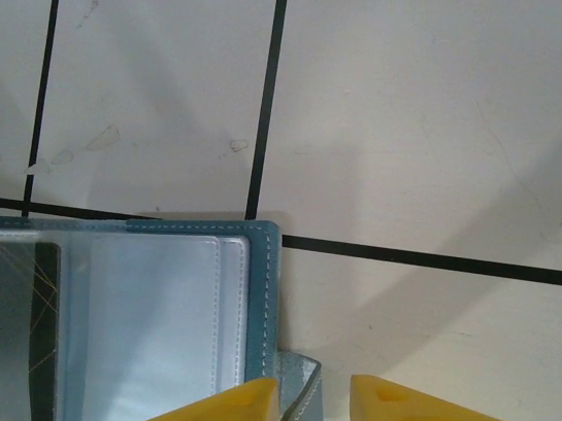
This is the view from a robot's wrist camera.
the card holder at (165, 304) separation from fingertips (centimetres) = 6
the black VIP credit card at (17, 275) separation from fingertips (centimetres) = 11
